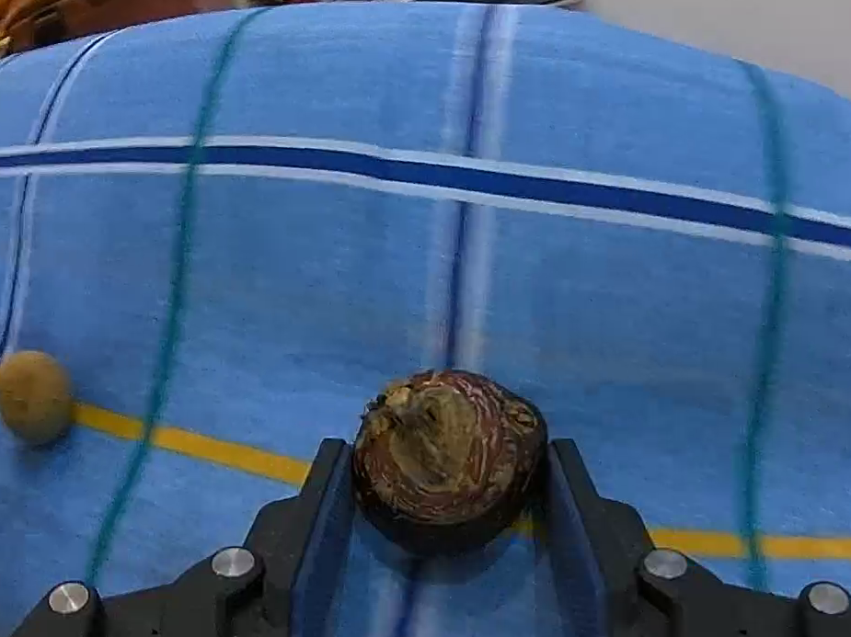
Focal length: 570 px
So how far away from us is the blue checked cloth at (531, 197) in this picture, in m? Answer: Estimated at 0.131 m.
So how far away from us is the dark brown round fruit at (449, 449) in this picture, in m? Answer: Estimated at 0.103 m.
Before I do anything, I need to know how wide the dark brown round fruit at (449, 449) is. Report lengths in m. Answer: About 0.036 m.
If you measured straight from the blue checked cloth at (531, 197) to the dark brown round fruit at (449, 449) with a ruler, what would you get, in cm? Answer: It's about 6.3 cm.
